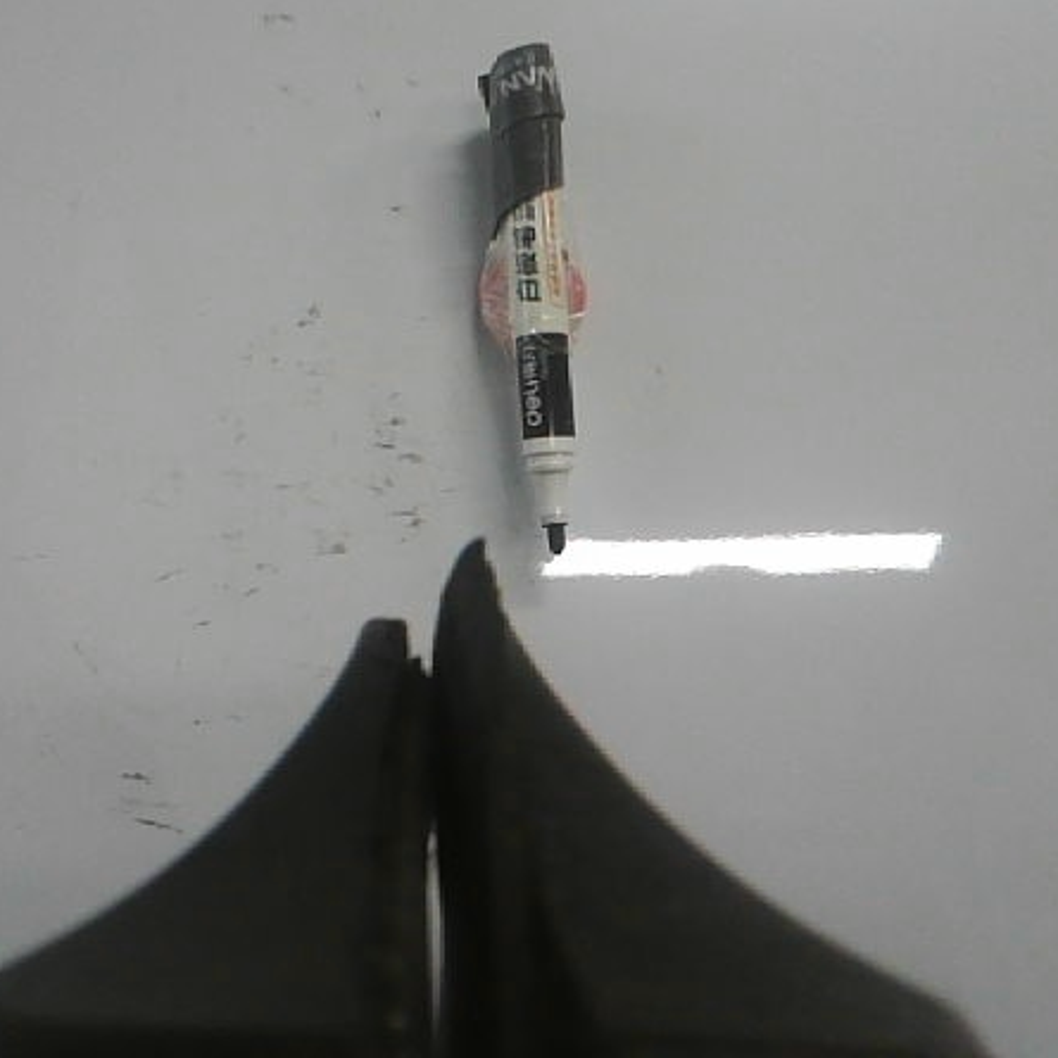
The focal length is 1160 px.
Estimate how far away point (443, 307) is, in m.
0.34
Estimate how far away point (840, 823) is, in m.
0.31
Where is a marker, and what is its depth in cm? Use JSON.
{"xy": [531, 267], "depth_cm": 31.1}
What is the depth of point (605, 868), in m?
0.07
